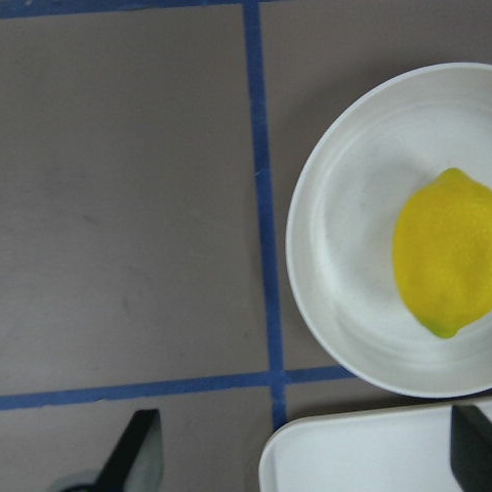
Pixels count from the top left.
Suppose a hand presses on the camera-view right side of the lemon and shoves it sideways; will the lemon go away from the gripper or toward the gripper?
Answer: toward the gripper
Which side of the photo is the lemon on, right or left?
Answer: right
